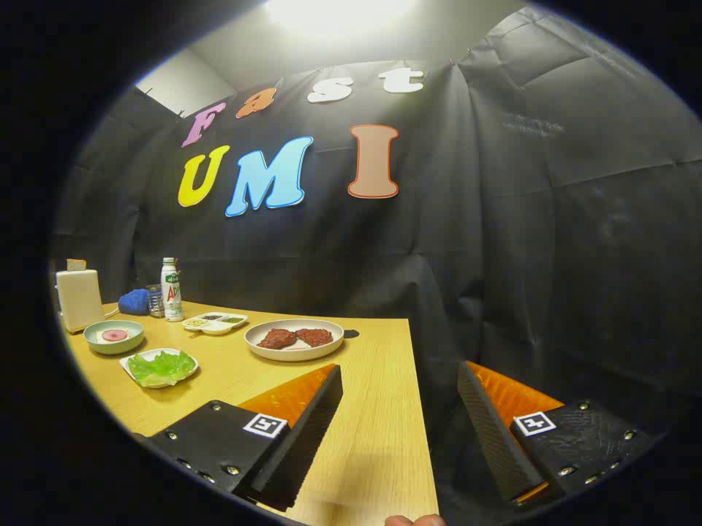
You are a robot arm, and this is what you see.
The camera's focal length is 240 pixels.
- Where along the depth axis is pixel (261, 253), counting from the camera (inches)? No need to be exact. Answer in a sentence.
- In camera coordinates, pixel (261, 253) has a depth of 26in.
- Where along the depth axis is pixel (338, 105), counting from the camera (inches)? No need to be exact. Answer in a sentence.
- In camera coordinates, pixel (338, 105) has a depth of 21in.
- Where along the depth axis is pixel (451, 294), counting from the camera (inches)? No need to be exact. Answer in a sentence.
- In camera coordinates, pixel (451, 294) has a depth of 22in.
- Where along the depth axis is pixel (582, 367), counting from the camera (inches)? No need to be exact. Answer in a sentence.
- In camera coordinates, pixel (582, 367) has a depth of 13in.
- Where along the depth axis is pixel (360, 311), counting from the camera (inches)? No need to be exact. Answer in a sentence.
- In camera coordinates, pixel (360, 311) has a depth of 24in.
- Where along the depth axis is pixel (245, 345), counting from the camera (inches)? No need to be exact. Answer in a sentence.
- In camera coordinates, pixel (245, 345) has a depth of 16in.
